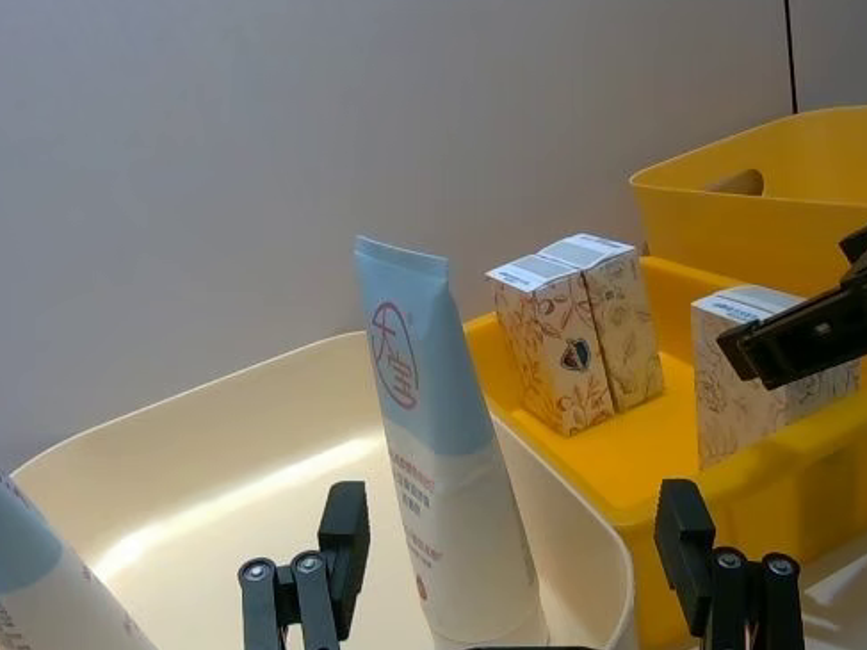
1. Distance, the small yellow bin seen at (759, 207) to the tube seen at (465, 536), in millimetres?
Approximately 261 mm
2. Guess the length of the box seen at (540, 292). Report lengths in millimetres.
Approximately 109 mm
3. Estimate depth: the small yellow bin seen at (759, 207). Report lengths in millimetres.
Approximately 388 mm
